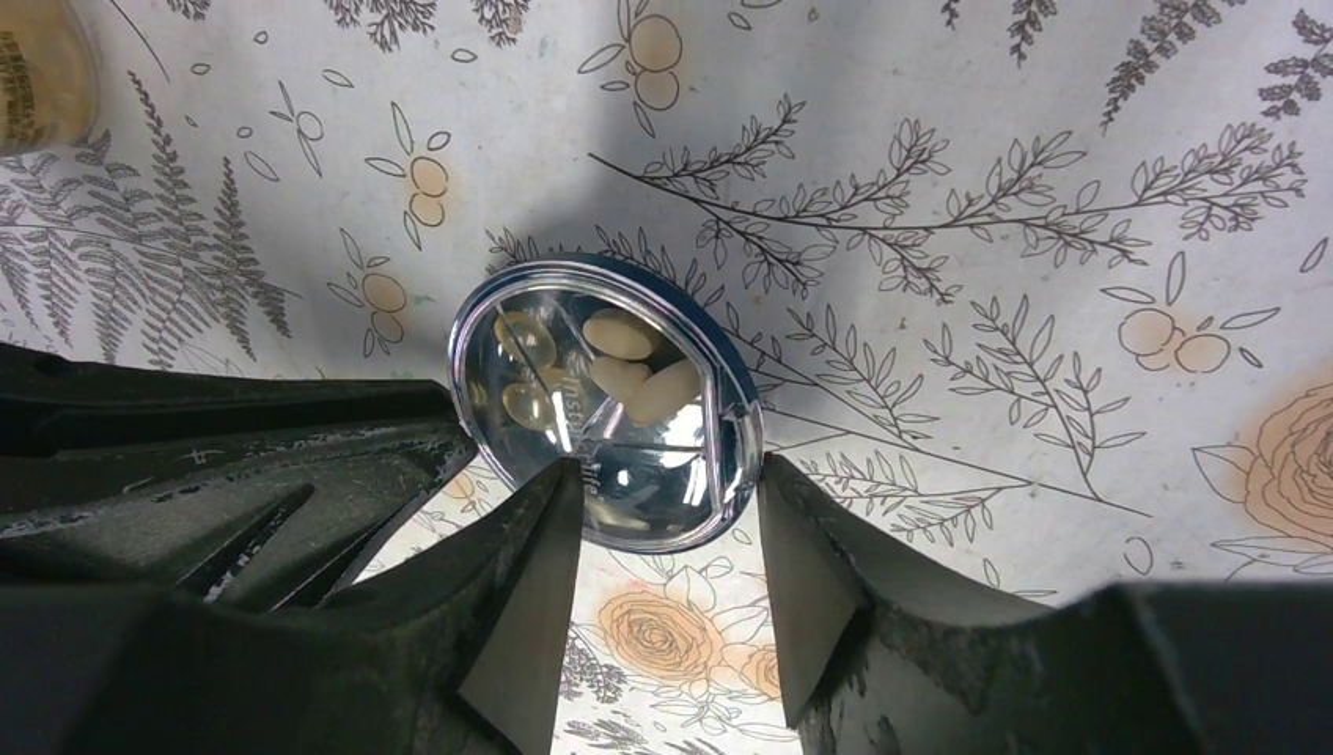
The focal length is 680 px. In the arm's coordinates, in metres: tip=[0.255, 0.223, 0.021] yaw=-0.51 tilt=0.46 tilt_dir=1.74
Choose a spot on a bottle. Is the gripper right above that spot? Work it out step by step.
Bottle: pixel (47, 69)
Where the gripper would land: (669, 468)
Gap right in the image ≈ -0.151 m
Gap up in the image ≈ 0.076 m
Image right, in the arm's axes = (cos(yaw), sin(yaw)) = (cos(-0.51), sin(-0.51)) = (0.873, -0.488)
Image up, in the arm's axes = (-sin(yaw), cos(yaw)) = (0.488, 0.873)
Move = gap right × image right + gap up × image up = -0.151 × (0.873, -0.488) + 0.076 × (0.488, 0.873) = (-0.095, 0.140) m
Target = tip + move = (0.255, 0.223) + (-0.095, 0.140) = (0.160, 0.363) m
Length of the move = √((-0.095)² + 0.140²) = 0.169 m
Lined up (within 0.02 m)? 0.169 ≥ 0.02, so no
